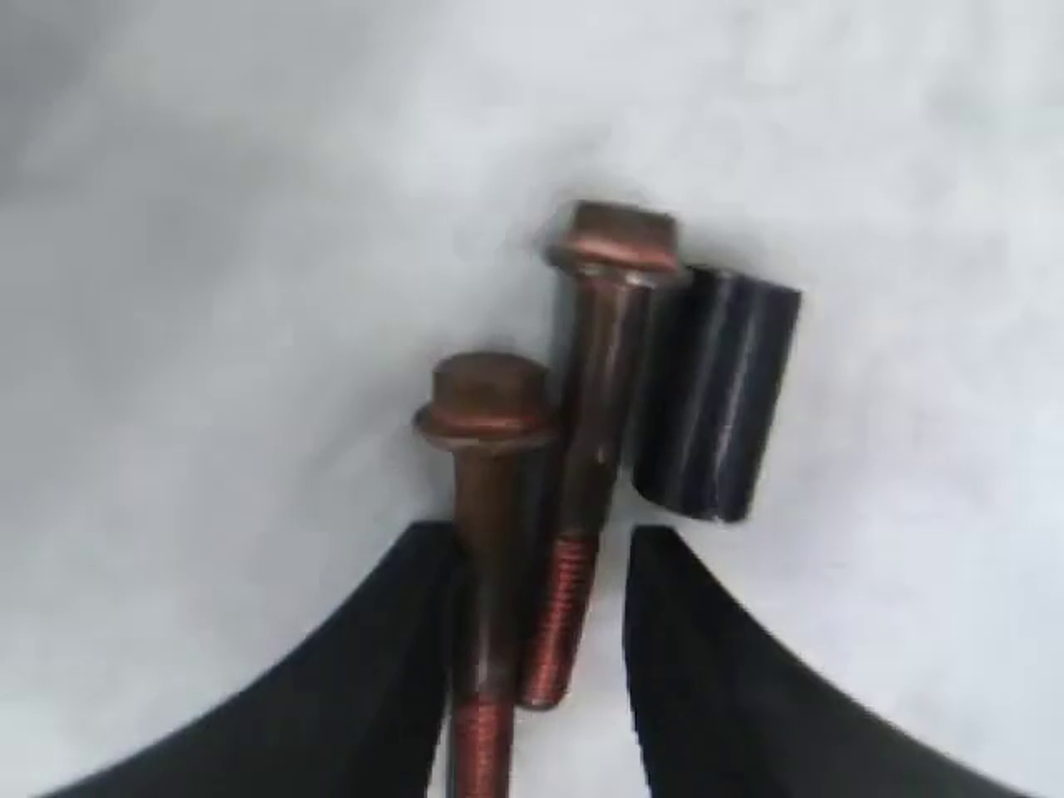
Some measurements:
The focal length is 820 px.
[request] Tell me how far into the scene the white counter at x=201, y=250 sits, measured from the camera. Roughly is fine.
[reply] 10 centimetres.
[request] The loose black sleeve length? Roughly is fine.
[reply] 3 centimetres.
